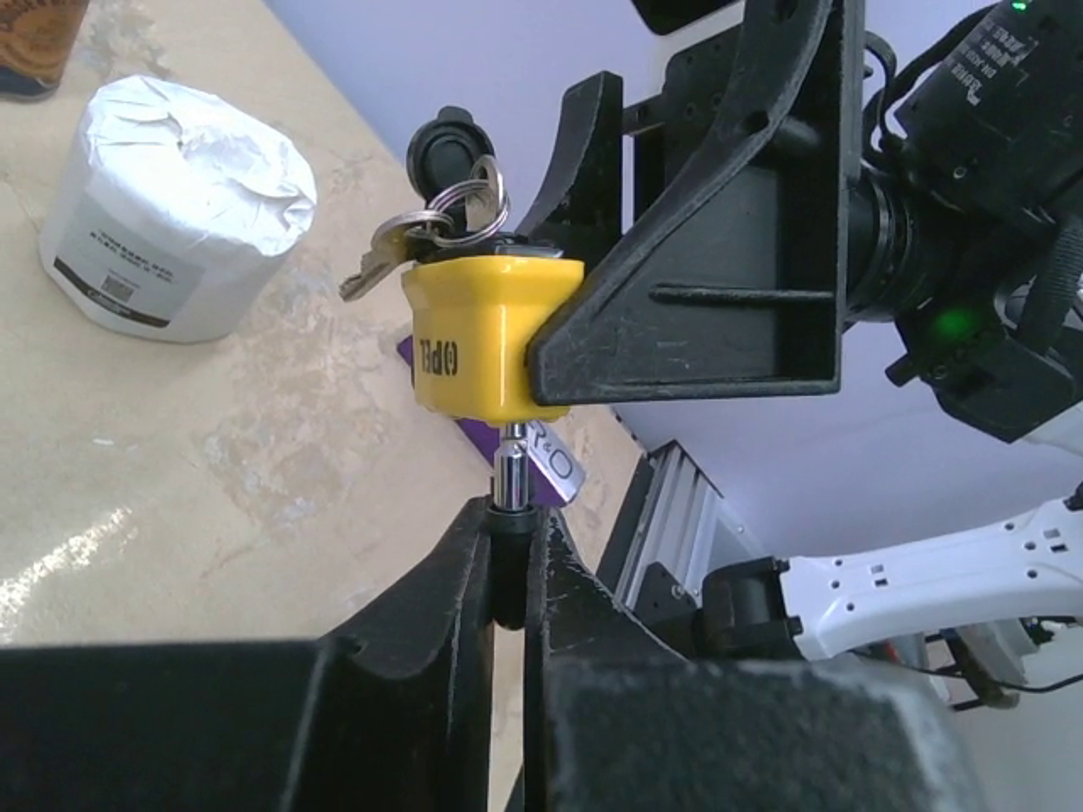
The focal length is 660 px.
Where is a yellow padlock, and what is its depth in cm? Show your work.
Position in the image: (479, 308)
Edge pixels: (492, 256), (492, 423)
Size in the image = 423 - 256 = 167 px
Actual size ≈ 3.4 cm
Distance from the camera = focal length * actual size / size in the image = 660 * 3.4 / 167 = 13.4 cm
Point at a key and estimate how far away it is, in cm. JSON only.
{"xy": [396, 244], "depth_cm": 14.4}
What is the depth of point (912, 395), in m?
0.68
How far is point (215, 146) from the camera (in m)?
0.35
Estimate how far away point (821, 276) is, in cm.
15.8
